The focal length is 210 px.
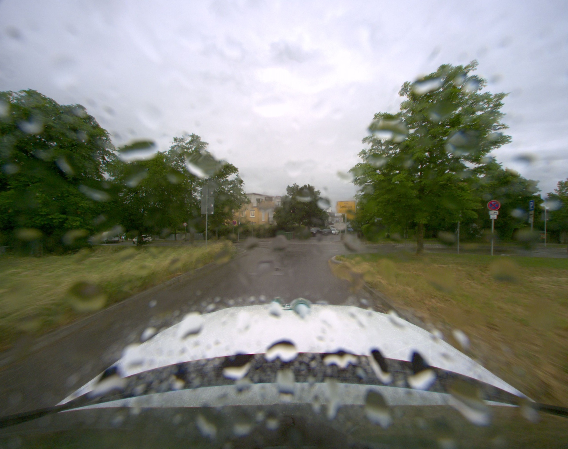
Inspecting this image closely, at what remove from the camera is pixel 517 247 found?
17974mm

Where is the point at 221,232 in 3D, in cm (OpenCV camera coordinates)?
(-1143, 161, 3670)

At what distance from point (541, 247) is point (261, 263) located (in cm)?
2358

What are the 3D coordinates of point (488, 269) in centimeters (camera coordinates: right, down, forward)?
(689, 157, 731)

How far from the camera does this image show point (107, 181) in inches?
743

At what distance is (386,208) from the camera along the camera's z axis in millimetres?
10502

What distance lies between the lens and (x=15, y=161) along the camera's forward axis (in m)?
12.3

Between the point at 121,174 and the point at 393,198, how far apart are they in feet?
78.2

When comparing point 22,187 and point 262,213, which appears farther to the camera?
point 262,213

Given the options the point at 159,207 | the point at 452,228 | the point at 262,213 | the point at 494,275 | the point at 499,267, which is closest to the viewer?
the point at 494,275

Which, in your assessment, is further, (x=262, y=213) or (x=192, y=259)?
(x=262, y=213)

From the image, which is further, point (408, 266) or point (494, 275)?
point (408, 266)

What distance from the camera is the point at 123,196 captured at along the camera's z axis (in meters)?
20.0

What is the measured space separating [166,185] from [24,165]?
830 centimetres

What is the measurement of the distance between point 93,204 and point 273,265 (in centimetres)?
1516

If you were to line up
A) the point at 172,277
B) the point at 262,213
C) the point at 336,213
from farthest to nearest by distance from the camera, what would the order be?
the point at 262,213
the point at 336,213
the point at 172,277

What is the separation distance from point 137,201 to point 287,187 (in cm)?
2294

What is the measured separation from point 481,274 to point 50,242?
941 inches

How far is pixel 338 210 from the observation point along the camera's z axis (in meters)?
11.0

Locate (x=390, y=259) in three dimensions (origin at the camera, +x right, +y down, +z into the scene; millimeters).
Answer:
(5103, 1765, 10572)

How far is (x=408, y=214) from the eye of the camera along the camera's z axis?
1257cm

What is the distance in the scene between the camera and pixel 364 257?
11.7 m

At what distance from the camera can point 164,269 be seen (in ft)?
18.6
